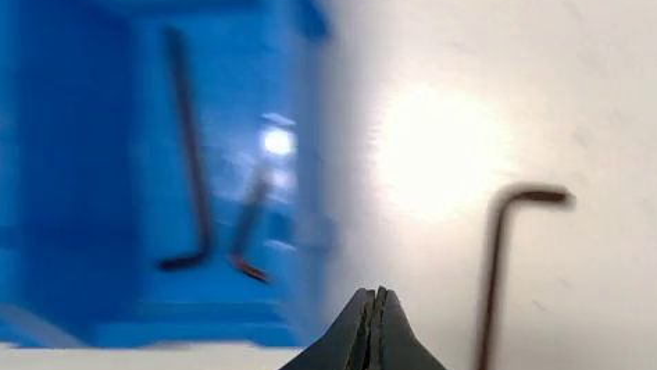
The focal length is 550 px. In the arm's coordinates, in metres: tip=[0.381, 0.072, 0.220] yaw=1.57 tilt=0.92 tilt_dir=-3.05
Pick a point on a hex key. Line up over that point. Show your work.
Hex key: pixel (554, 196)
Where the gripper would land: (425, 277)
Error right in the picture ~ 0.081 m
Error up in the picture ~ 0.052 m
Picture right, in the arm's axes = (cos(yaw), sin(yaw)) = (cos(1.57), sin(1.57)) = (0.001, 1.000)
Picture up, in the arm's axes = (-sin(yaw), cos(yaw)) = (-1.000, 0.001)
Move = error right * picture right + error up * picture up = 0.081 * (0.001, 1.000) + 0.052 * (-1.000, 0.001) = (-0.052, 0.081) m
Target = tip + move = (0.381, 0.072) + (-0.052, 0.081) = (0.329, 0.153) m
Length of the move = sqrt((-0.052)**2 + 0.081**2) = 0.096 m
Already lined up (within 0.02 m)? 0.096 >= 0.02, so no
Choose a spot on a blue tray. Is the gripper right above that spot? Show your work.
Blue tray: pixel (138, 39)
Where the gripper would land: (425, 277)
Error right in the picture ~ -0.195 m
Error up in the picture ~ 0.158 m
Picture right, in the arm's axes = (cos(yaw), sin(yaw)) = (cos(1.57), sin(1.57)) = (0.001, 1.000)
Picture up, in the arm's axes = (-sin(yaw), cos(yaw)) = (-1.000, 0.001)
Move = error right * picture right + error up * picture up = -0.195 * (0.001, 1.000) + 0.158 * (-1.000, 0.001) = (-0.158, -0.195) m
Target = tip + move = (0.381, 0.072) + (-0.158, -0.195) = (0.223, -0.123) m
Length of the move = sqrt((-0.158)**2 + (-0.195)**2) = 0.251 m
Lined up (within 0.02 m)? 0.251 >= 0.02, so no
